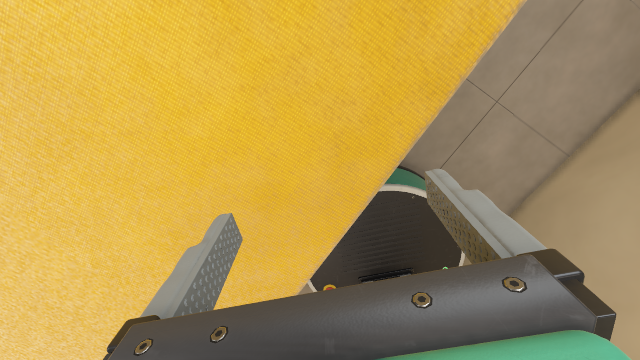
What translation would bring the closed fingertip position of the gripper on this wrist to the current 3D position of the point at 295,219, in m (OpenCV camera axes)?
(-0.033, 0.030, 0.163)

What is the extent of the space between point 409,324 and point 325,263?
0.970 m

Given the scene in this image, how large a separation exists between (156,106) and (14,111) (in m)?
0.140

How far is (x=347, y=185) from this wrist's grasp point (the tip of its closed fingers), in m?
0.148

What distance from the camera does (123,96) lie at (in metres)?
0.271

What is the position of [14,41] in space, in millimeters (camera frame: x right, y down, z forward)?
(-272, -123, 252)

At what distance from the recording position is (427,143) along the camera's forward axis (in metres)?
1.097

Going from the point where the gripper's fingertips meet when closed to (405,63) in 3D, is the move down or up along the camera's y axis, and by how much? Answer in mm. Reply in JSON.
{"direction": "up", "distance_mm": 122}

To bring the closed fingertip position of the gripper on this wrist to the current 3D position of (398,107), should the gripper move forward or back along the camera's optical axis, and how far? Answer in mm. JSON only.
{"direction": "forward", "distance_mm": 111}

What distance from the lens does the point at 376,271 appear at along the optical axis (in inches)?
39.71

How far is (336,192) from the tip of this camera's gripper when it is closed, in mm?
149

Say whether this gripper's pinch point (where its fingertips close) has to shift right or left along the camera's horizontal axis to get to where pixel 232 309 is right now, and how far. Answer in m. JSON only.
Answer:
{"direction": "left", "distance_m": 0.029}

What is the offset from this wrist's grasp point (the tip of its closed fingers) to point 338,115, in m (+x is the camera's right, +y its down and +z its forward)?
(0.013, -0.079, 0.114)

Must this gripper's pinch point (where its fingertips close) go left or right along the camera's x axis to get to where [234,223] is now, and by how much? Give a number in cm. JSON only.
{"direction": "left", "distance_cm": 5.5}

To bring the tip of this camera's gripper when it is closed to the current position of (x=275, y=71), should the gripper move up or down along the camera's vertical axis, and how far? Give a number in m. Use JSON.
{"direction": "up", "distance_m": 0.116}

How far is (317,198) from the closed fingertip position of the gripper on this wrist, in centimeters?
15.2

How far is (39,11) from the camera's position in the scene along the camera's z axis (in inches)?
9.56

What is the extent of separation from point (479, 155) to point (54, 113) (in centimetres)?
122.3

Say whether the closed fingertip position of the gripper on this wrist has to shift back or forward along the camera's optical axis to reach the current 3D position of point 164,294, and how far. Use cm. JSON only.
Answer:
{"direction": "back", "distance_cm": 5.4}

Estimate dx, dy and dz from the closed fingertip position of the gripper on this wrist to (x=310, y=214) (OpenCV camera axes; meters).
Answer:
(-0.016, 0.024, 0.160)
